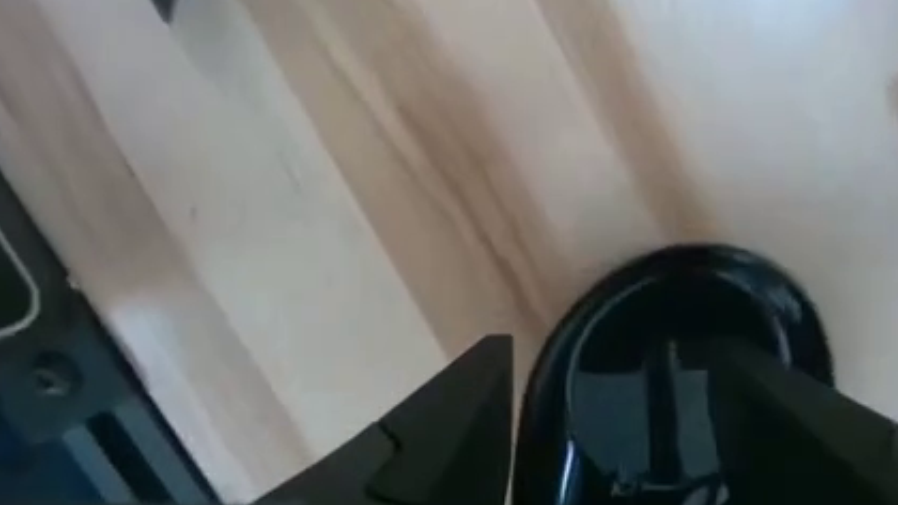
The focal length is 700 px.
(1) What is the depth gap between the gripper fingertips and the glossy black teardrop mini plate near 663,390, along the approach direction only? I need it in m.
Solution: 0.006
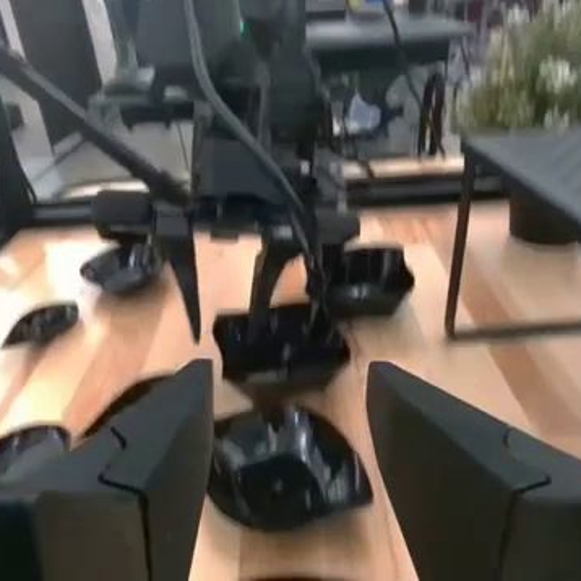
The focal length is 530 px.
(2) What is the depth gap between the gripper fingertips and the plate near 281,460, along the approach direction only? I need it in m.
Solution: 0.142
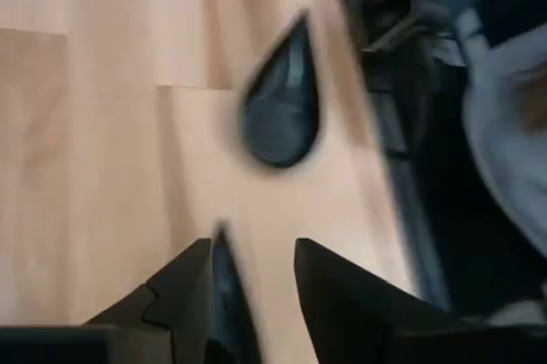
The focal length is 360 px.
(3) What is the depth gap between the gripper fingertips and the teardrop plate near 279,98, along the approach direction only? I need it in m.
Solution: 0.112
